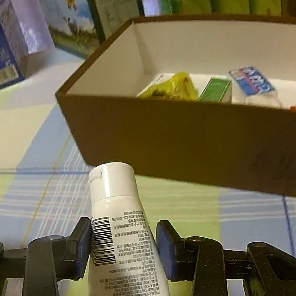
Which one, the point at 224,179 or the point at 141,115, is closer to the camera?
the point at 141,115

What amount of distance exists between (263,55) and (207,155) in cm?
25.0

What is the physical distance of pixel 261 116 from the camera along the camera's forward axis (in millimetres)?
236

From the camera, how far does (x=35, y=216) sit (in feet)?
1.11

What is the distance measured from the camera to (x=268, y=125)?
0.787 feet

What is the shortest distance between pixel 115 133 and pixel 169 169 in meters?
0.07

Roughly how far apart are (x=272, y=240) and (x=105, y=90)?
0.983 feet

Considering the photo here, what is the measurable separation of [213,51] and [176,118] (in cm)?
24.8

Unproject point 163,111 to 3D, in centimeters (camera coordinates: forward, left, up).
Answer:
(27.2, -1.4, 3.4)

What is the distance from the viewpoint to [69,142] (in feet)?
1.42

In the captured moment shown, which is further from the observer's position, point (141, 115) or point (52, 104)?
point (52, 104)

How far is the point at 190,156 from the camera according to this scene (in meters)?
0.30

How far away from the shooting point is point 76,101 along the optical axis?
303 millimetres

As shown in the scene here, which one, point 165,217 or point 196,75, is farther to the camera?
point 196,75

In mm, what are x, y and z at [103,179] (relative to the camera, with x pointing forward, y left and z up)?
(143, 22, -16)

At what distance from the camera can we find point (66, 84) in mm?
330

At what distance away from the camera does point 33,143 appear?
45.0 cm
